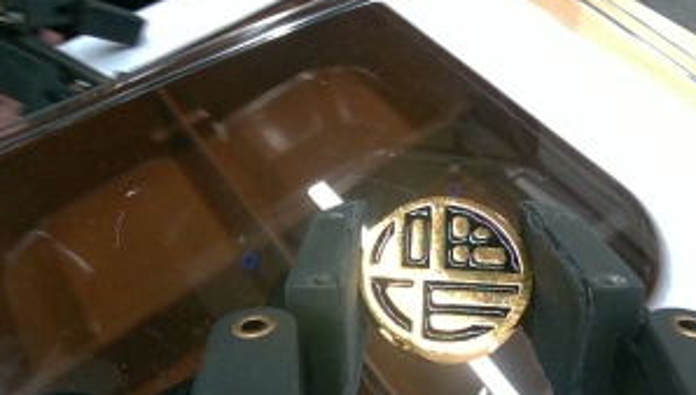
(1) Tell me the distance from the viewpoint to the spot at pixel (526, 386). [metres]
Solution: 0.222 metres
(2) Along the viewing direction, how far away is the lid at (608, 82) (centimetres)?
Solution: 32.4 centimetres
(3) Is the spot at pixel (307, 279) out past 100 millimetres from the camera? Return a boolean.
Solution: false
